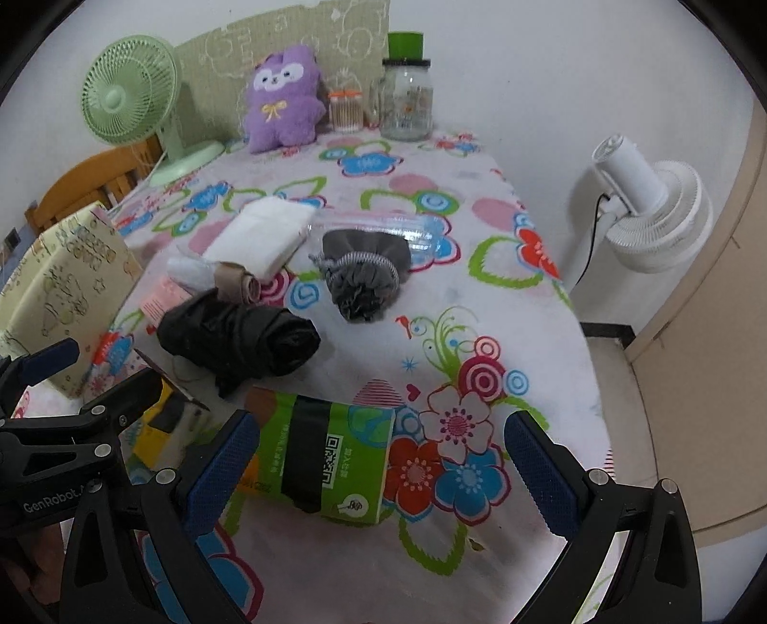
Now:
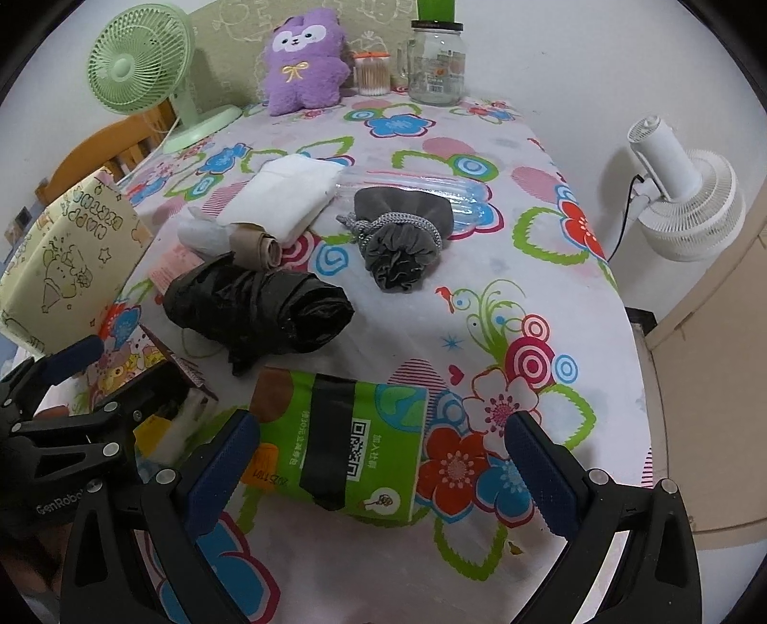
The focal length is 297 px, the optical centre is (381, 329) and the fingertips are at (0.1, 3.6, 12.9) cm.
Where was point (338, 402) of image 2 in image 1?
[314, 419]
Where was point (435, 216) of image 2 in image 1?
[392, 254]
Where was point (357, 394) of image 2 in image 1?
[332, 413]
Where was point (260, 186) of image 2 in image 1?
[241, 227]
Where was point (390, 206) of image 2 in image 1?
[353, 246]
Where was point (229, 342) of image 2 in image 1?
[215, 368]
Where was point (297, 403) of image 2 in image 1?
[278, 418]
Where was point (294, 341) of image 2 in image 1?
[270, 366]
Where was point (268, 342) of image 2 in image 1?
[248, 368]
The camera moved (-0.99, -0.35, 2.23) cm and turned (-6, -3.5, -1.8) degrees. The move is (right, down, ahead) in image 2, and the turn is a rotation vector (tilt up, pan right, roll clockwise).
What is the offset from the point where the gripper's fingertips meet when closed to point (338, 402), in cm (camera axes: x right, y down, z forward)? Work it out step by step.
Match in image 1: (314, 419)
Lens distortion: too large to triangulate
Depth by eye: about 11.0 cm
Right of the camera = (x - centre x) * depth / focal length = (338 - 381) * 11.0 / 297 = -1.6 cm
Down from the camera = (y - centre y) * depth / focal length = (402 - 329) * 11.0 / 297 = 2.7 cm
Offset = (right, down, depth) - fingertips = (-1.6, 2.7, 11.0) - (0.1, 3.6, 12.9) = (-1.7, -0.9, -1.9) cm
If I closed now, would that point be between the fingertips? maybe
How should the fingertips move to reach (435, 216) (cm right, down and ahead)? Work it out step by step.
Match in image 1: (392, 254)
Lens distortion: too large to triangulate
Depth by eye: about 15.2 cm
Right of the camera: about 3.0 cm
Down from the camera: about -6.1 cm
Offset = (right, down, depth) - fingertips = (3.0, -6.1, 15.2) - (0.1, 3.6, 12.9) = (2.9, -9.7, 2.3) cm
If I closed now, would that point be between the fingertips? no
